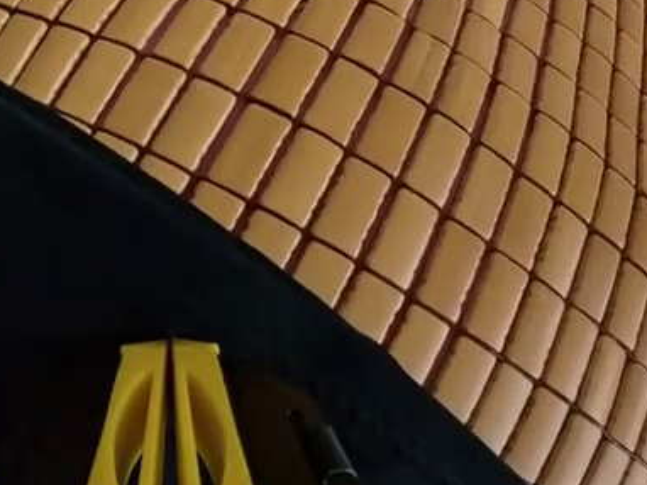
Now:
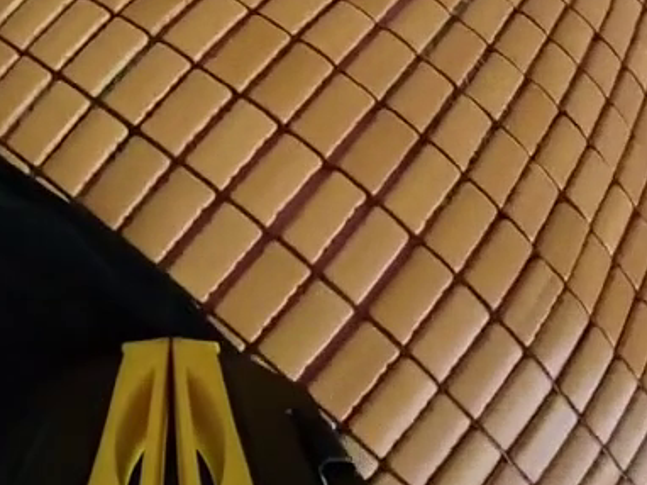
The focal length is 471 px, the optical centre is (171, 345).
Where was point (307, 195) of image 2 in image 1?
[173, 18]
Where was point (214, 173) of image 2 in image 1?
[86, 22]
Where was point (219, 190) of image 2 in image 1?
[92, 33]
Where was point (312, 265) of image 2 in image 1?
[188, 69]
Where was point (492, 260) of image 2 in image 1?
[368, 38]
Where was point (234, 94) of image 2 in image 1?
out of view
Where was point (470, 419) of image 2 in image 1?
[391, 178]
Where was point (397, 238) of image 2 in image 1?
[266, 33]
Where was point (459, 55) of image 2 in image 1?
out of view
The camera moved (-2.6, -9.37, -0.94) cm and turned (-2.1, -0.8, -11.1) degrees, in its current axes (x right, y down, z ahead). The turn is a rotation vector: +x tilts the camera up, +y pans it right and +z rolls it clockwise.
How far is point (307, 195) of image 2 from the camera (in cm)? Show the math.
Same point in image 1: (173, 18)
Lens distortion: too large to triangulate
Depth ≈ 19.9 cm
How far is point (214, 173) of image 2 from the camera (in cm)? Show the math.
Same point in image 1: (86, 22)
Lens distortion: too large to triangulate
Depth ≈ 20.2 cm
